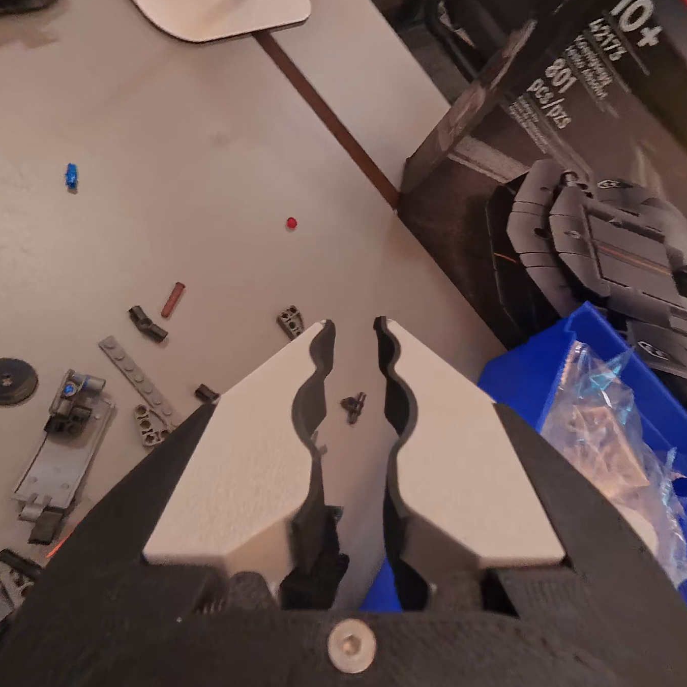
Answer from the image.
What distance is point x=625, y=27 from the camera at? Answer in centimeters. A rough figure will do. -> 21 centimeters.
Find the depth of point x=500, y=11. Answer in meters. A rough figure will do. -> 0.98 meters.
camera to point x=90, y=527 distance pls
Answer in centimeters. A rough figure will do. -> 7 centimeters.
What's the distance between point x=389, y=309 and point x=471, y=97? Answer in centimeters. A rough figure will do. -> 17 centimeters.
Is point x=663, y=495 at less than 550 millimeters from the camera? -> Yes.
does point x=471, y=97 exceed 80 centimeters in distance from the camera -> No.
